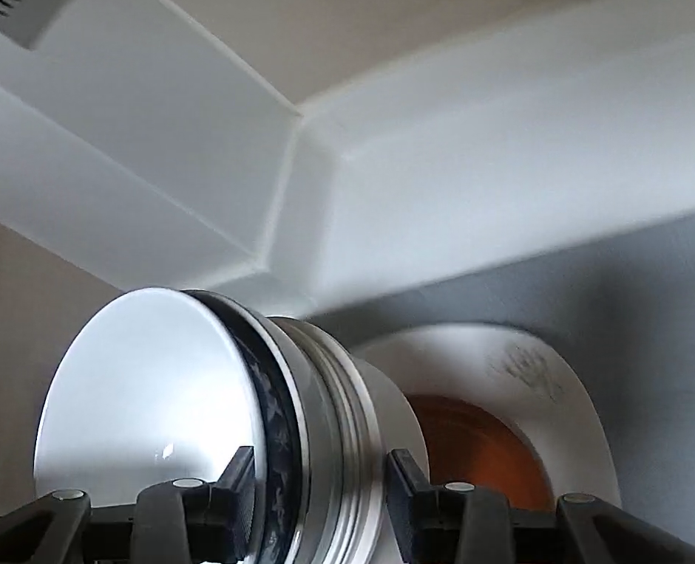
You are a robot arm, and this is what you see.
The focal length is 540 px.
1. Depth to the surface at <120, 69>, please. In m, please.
0.312 m
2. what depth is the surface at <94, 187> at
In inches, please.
12.7 in
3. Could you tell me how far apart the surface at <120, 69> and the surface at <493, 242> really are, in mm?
256 mm
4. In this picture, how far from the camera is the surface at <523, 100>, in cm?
36.3 cm
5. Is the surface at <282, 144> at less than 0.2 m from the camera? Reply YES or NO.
NO
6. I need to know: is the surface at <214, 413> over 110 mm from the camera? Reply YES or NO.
YES
